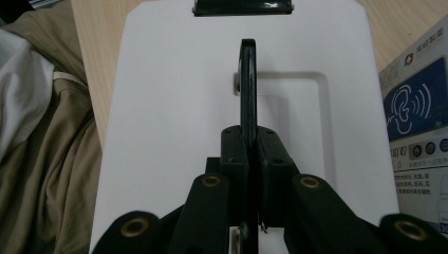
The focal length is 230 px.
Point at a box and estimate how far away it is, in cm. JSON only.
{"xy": [417, 121], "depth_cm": 15.1}
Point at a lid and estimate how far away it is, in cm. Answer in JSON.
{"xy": [174, 106], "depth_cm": 14.2}
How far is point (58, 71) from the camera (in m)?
0.339
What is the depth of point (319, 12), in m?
0.156
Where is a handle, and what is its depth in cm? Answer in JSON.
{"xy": [248, 79], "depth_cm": 9.8}
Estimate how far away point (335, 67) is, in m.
0.146
